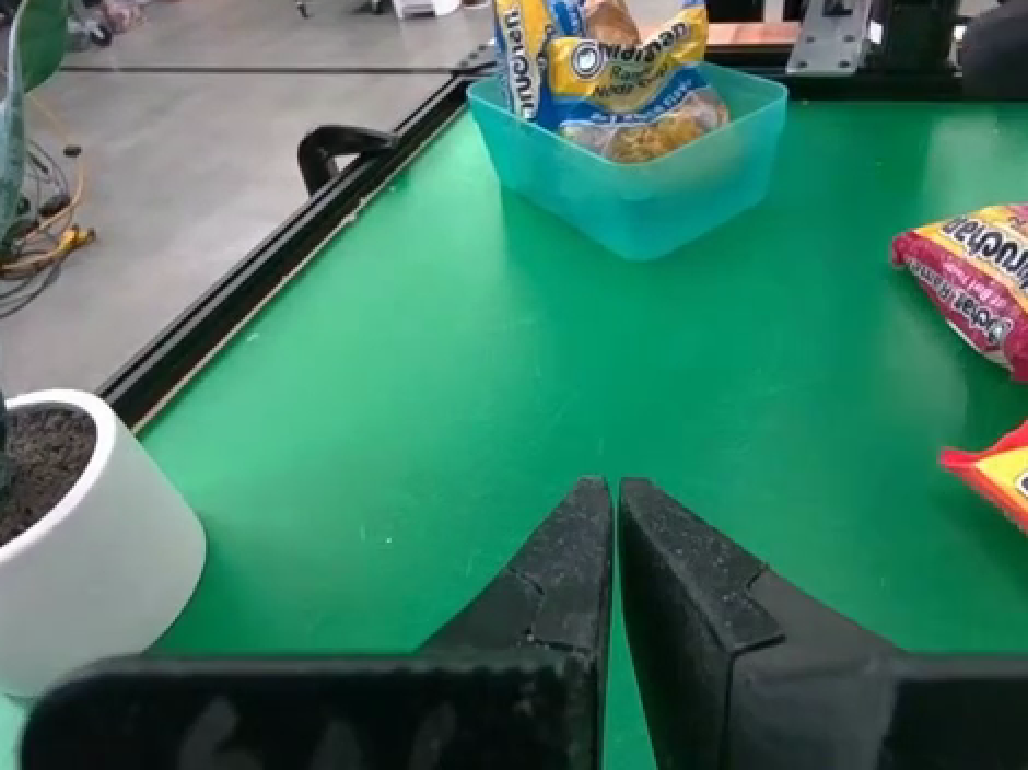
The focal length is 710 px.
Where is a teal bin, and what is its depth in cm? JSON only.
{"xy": [641, 204], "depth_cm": 38.2}
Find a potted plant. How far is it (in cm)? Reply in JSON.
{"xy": [25, 543], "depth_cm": 22.8}
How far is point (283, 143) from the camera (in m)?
2.805
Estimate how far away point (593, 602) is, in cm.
6.7
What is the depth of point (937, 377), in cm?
31.7
